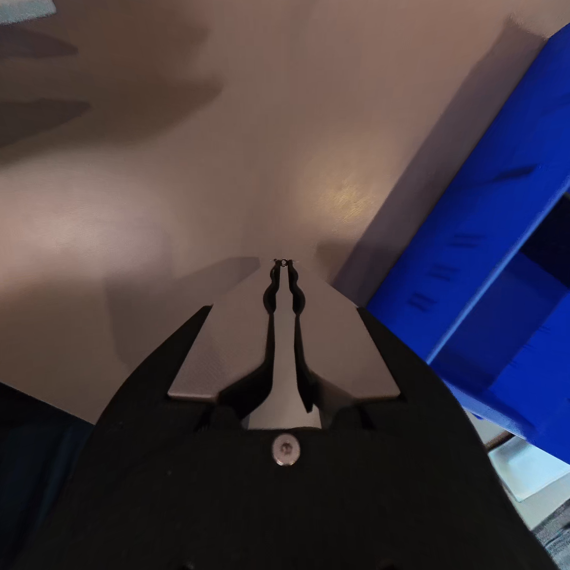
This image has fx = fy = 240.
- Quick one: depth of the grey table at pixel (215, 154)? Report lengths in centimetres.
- Looks like 18.2 cm.
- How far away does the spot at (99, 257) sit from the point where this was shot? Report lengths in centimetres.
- 19.1 cm.
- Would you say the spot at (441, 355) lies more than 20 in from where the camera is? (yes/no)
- No.
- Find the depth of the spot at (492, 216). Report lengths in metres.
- The spot at (492, 216) sits about 0.140 m away.
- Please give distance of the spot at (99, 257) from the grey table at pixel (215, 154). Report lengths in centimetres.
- It's about 12.3 cm.
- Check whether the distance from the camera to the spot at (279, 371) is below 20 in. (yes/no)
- Yes.
